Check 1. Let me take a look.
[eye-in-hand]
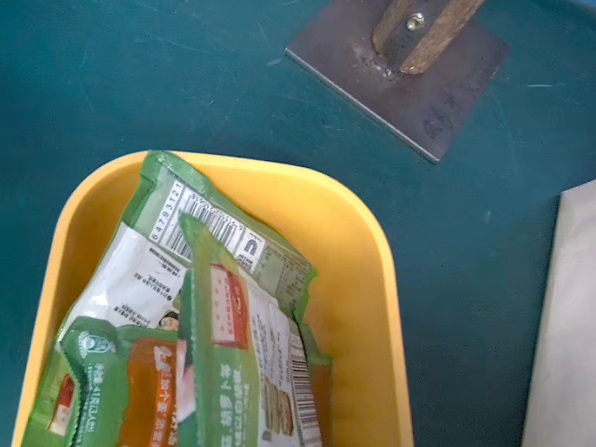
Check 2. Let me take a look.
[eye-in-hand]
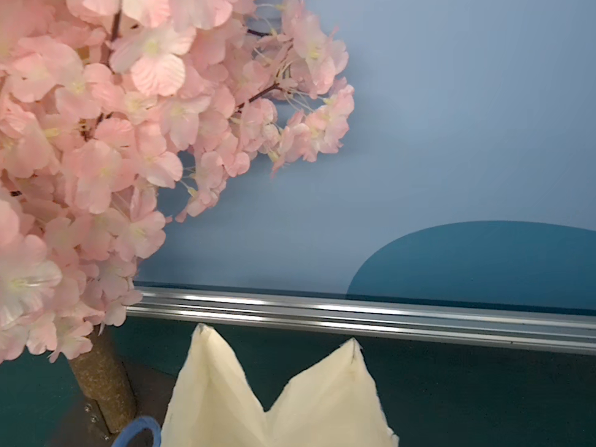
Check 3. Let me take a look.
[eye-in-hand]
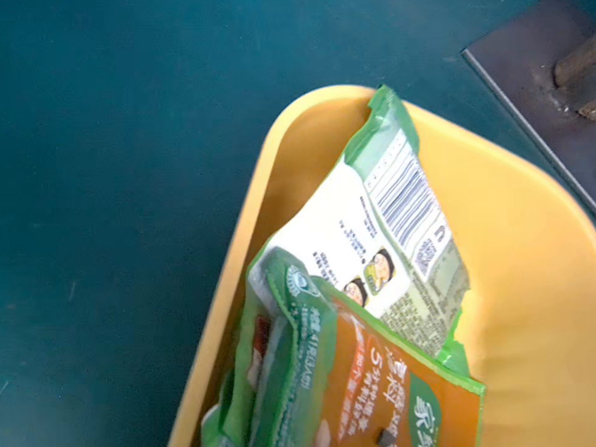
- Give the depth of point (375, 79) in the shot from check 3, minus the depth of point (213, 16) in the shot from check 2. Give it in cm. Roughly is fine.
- 12 cm
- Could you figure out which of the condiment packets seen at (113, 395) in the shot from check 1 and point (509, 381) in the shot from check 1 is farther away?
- Point (509, 381) in the shot from check 1
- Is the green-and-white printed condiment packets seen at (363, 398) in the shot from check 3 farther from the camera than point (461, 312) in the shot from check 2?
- Nope
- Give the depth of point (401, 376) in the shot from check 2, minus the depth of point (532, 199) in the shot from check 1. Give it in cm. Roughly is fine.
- 22 cm
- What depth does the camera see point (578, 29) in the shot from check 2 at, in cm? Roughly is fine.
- 41 cm
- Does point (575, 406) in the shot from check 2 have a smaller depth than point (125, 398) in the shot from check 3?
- Nope
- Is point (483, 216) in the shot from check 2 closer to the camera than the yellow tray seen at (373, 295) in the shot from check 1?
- Nope
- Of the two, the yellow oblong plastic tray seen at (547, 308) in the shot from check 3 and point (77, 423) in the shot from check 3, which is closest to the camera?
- Point (77, 423) in the shot from check 3
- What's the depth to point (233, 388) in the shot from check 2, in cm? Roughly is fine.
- 27 cm
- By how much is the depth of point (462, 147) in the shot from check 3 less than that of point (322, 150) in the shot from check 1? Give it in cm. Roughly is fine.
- 10 cm
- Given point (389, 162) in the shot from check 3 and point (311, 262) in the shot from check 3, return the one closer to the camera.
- Point (311, 262) in the shot from check 3
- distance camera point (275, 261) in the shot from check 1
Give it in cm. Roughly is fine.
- 24 cm
